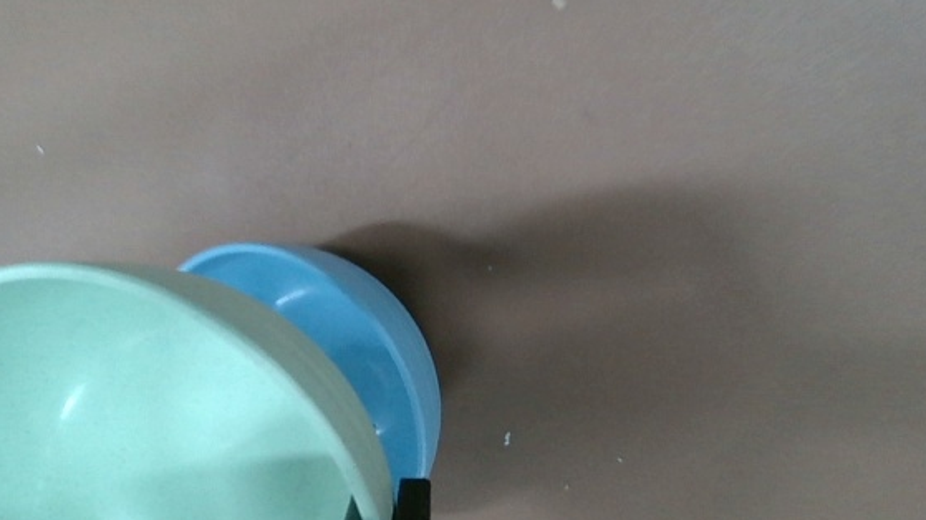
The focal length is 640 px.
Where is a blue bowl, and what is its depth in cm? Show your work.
Location: (259, 270)
Endpoints: (249, 244), (438, 434)
Size in pixels = sqrt((438 - 249)^2 + (434 - 244)^2) = 268 px
Actual size ≈ 10.4 cm
Distance = focal length * actual size / size in pixels = 640 * 10.4 / 268 = 24.8 cm
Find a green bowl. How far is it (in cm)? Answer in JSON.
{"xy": [126, 428], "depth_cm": 18.5}
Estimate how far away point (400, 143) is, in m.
0.261
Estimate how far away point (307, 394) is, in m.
0.126
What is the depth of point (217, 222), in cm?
30.7
